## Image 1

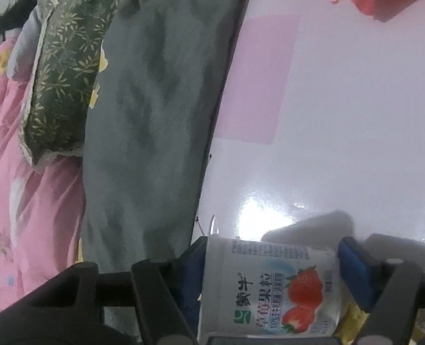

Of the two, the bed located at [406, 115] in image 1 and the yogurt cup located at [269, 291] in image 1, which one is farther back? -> The bed.
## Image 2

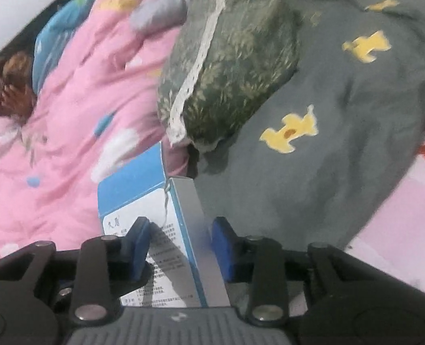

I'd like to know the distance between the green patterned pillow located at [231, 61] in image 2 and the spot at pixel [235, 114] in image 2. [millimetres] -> 83 millimeters.
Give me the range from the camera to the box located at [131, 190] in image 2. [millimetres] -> 154 millimeters.
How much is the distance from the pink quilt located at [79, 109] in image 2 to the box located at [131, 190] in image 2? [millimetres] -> 457 millimeters.
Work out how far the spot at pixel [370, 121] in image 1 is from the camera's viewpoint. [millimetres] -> 168 millimeters.
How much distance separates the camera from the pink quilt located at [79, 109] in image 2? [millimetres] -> 536 millimeters.
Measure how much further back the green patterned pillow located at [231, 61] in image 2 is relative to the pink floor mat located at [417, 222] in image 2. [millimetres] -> 169 millimeters.
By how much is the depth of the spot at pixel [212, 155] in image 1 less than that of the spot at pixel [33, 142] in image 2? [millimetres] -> 458 millimeters.
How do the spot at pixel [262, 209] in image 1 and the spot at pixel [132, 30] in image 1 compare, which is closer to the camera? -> The spot at pixel [262, 209] in image 1.
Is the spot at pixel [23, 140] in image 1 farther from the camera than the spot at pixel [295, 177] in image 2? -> Yes.
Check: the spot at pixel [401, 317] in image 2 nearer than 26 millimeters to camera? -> No.
